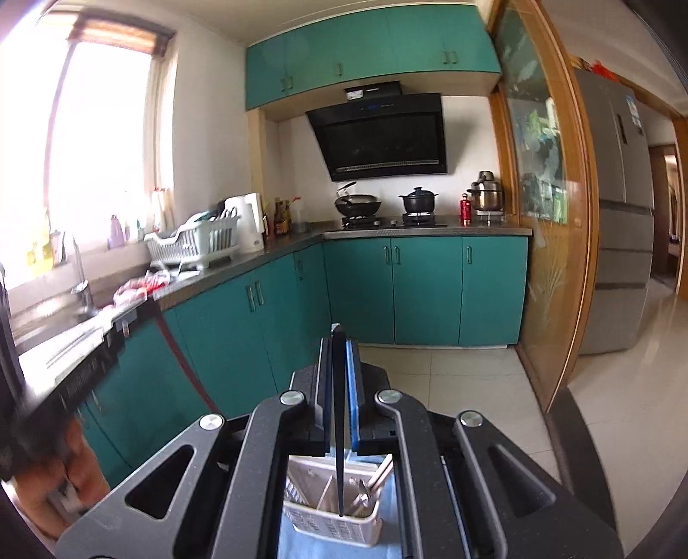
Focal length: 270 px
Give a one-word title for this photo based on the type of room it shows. Kitchen
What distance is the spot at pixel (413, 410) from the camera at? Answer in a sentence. That's 0.07 m.
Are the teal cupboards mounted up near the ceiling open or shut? The upper cupboards are shut.
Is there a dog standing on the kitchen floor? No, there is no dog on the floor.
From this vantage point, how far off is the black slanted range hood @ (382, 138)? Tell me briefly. Looks like 1.63 m.
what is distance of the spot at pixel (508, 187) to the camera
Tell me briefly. 1.56 m, roughly.
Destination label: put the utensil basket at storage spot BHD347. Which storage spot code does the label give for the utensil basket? BHD347
